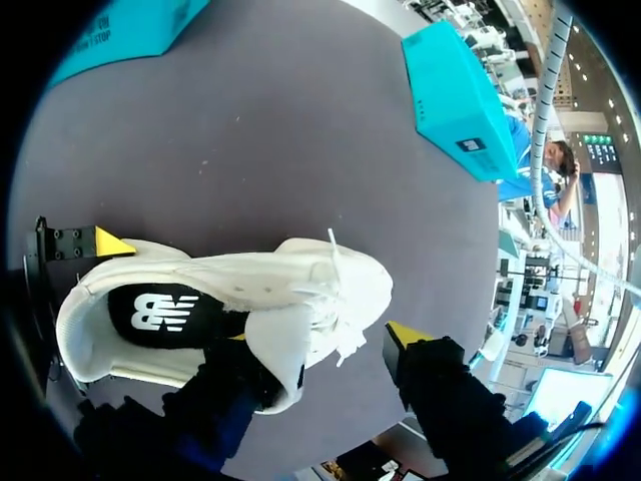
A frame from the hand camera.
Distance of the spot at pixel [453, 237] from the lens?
16.1 in.
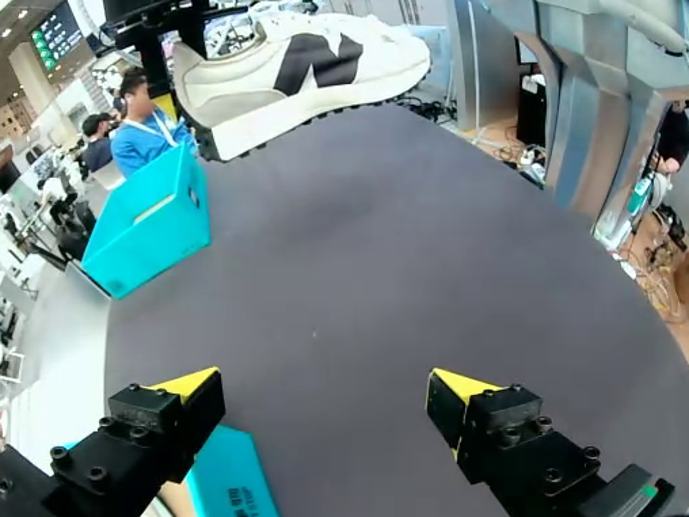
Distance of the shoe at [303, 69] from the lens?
8.2 in.
